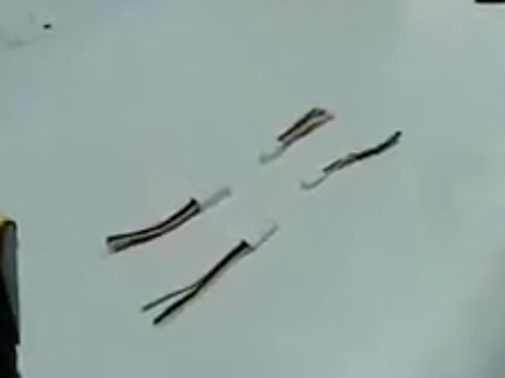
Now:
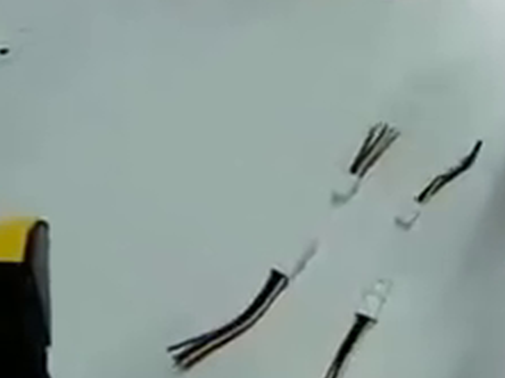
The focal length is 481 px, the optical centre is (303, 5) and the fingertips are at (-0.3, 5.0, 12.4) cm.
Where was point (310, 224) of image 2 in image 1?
[234, 173]
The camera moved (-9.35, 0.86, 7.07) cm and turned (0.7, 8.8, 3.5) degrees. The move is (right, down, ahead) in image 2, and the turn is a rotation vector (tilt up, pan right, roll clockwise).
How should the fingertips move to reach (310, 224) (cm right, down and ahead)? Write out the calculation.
In image 1: (234, 173)
Lens distortion: significant, but it mostly cancels in the depth
Corrected for the turn = (234, 173) rotated by (-0.7, -8.8, -3.5) degrees = (167, 192)
Shift in x = 167 - 310 = -143 px
Pixels from centre = 167 - 303 = -136 px
Depth = (focal length * move right - pixels from centre * move ahead) / shift = (481 * (-9.35) - (-136) * 7.07) / (-143) = (-4497.35 - (-961.52)) / (-143) = -3535.83 / (-143) = 24.7 cm
Right of the camera: about 0.4 cm
Down from the camera: about 12.2 cm
From the fingertips = (right, down, depth) - fingertips = (0.4, 12.2, 24.7) - (-0.3, 5.0, 12.4) = (0.7, 7.2, 12.3) cm
Would the fingertips close on that exact spot? no
